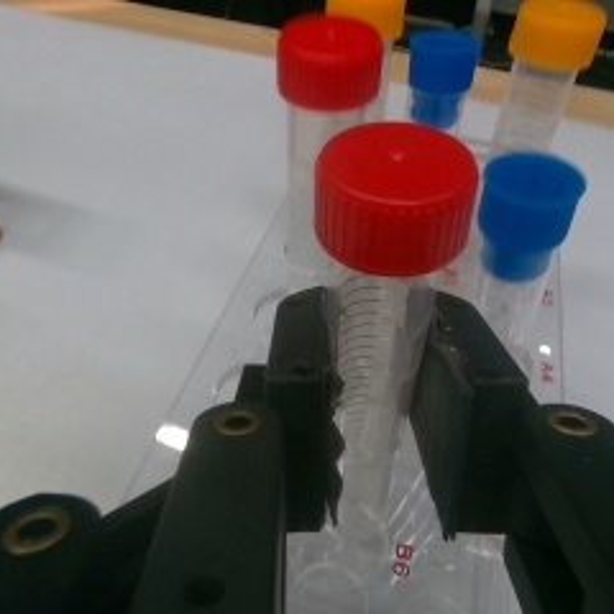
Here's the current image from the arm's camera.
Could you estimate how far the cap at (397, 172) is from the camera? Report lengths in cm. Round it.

6 cm.

